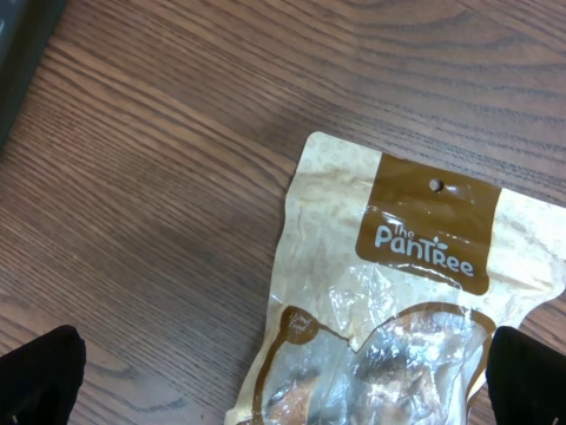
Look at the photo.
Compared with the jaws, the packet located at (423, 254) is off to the right.
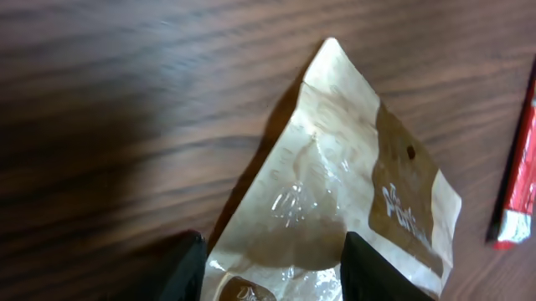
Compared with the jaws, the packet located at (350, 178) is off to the right.
